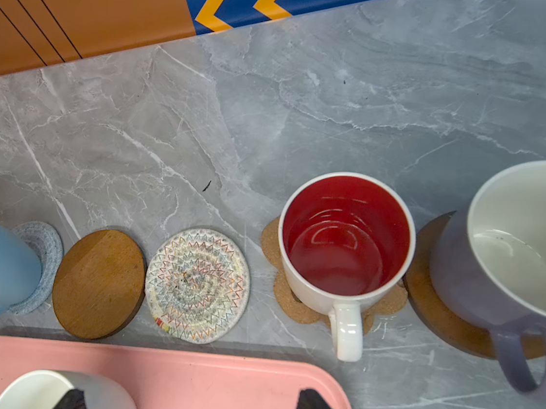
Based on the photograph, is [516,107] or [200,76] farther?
[200,76]

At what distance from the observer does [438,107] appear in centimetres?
37.4

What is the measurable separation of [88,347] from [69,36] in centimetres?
44.2

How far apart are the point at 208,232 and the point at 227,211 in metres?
0.032

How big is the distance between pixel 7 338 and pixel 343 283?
13.57 inches

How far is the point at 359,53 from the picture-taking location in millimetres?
412

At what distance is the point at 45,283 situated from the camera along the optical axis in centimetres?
31.7

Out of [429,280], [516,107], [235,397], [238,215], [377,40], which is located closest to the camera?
[235,397]

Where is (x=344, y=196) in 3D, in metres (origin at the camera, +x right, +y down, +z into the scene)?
(0.051, -0.005, 0.273)

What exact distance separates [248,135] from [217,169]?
51 millimetres

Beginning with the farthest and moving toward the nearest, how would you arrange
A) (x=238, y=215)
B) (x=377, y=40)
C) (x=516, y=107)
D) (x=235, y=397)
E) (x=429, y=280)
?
(x=377, y=40), (x=516, y=107), (x=238, y=215), (x=429, y=280), (x=235, y=397)

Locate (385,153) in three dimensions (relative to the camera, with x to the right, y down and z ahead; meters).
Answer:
(0.103, -0.045, 0.357)

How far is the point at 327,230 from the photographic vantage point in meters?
0.309

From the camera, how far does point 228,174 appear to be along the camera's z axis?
362 mm

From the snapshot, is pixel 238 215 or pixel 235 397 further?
pixel 238 215

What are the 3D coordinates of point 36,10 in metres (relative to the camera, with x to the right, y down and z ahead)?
(-0.344, -0.268, 0.424)

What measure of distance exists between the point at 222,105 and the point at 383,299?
26.3cm

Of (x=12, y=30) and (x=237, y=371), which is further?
(x=12, y=30)

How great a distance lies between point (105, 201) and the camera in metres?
0.361

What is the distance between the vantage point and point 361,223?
0.296m

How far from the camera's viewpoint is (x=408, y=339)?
28.8 centimetres

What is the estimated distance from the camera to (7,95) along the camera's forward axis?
17.94 inches

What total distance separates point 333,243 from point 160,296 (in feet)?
0.554
